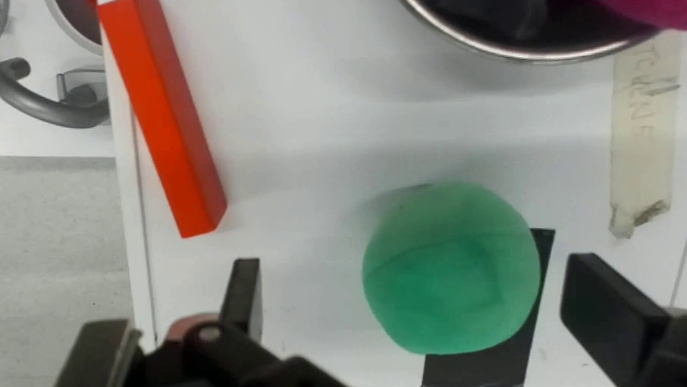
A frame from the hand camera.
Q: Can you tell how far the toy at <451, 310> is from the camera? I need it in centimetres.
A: 19.3 centimetres.
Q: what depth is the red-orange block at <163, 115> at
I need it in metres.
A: 0.202 metres.
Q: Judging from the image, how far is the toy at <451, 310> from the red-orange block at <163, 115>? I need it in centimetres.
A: 12.4 centimetres.
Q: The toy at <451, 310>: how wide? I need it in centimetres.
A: 6.5 centimetres.
